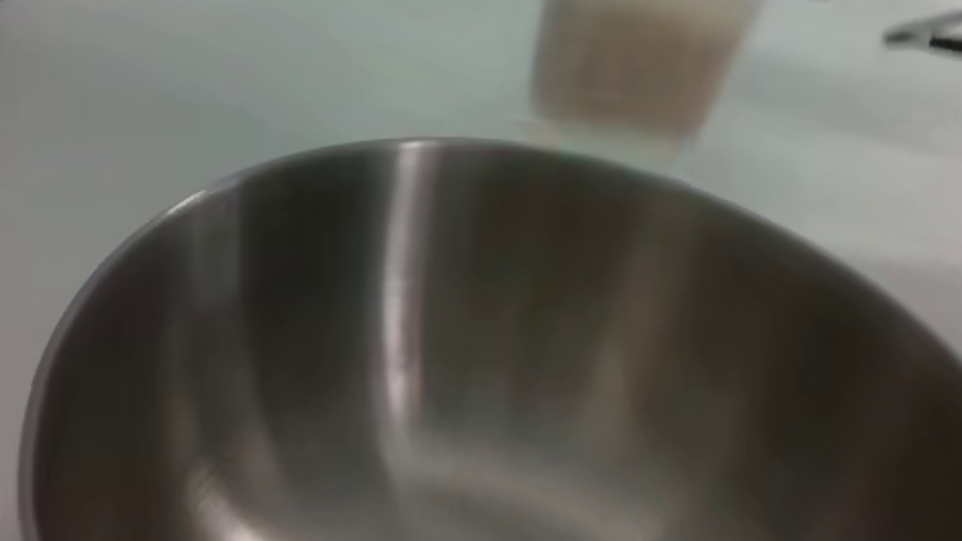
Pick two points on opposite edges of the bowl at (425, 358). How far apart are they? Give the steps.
Real size: about 21.5 cm
Opposite edges: (43, 361), (956, 361)
Apparent size = 956 - 43 = 913 px
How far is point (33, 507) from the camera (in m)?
0.23
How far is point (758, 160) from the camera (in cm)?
53.2
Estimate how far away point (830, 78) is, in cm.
59.9
